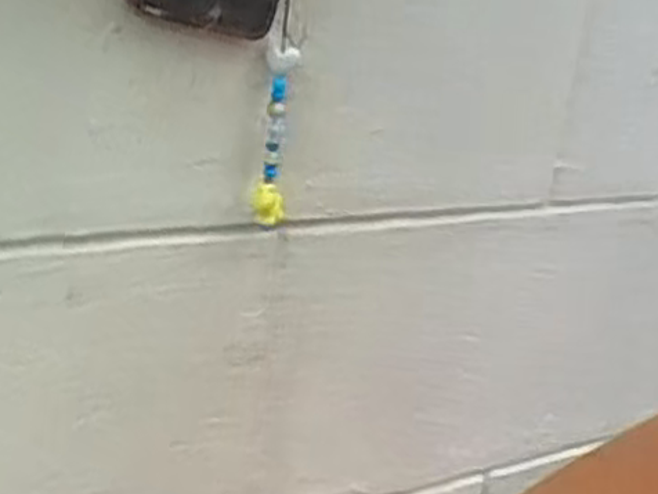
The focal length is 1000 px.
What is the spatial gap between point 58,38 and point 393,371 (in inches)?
12.52

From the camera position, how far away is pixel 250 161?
1.723 feet

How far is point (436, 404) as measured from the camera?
2.259ft

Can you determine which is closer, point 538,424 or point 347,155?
point 347,155

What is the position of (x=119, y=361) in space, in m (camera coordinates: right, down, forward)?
(-0.112, 0.061, 0.527)

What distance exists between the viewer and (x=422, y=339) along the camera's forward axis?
65.0cm

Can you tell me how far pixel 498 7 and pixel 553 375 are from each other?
30.3 cm

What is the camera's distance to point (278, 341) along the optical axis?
585mm

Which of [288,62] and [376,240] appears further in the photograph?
[376,240]

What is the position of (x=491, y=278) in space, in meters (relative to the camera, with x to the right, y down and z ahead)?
(0.106, 0.021, 0.656)

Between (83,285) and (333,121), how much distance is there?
0.541 ft

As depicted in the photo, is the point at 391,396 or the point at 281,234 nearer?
the point at 281,234

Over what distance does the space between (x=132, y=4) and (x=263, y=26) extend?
0.070 meters

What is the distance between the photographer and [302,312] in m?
0.588

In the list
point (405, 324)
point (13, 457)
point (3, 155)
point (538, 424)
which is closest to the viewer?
point (3, 155)

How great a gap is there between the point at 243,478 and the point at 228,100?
0.795 feet

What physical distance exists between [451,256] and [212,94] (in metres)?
0.202

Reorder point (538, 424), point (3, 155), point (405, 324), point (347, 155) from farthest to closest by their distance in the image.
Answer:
1. point (538, 424)
2. point (405, 324)
3. point (347, 155)
4. point (3, 155)

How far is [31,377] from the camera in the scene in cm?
50.2

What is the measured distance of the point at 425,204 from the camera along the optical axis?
2.001ft

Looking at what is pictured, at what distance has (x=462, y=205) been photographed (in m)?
0.630

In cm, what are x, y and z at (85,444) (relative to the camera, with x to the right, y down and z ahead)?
(-13.3, 10.8, 53.7)

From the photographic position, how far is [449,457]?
71.4 cm
